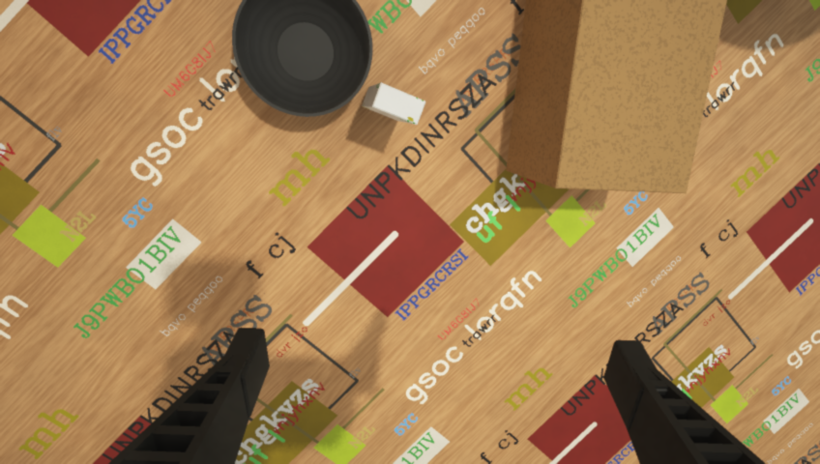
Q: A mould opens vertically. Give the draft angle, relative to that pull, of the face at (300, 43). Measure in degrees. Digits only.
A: 90
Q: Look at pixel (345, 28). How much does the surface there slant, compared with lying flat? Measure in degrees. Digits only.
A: 46
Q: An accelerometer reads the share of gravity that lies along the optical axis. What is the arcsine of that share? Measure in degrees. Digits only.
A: 72
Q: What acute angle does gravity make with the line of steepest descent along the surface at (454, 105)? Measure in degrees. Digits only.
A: 90
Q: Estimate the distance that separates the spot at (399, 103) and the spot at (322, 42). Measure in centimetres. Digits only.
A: 10
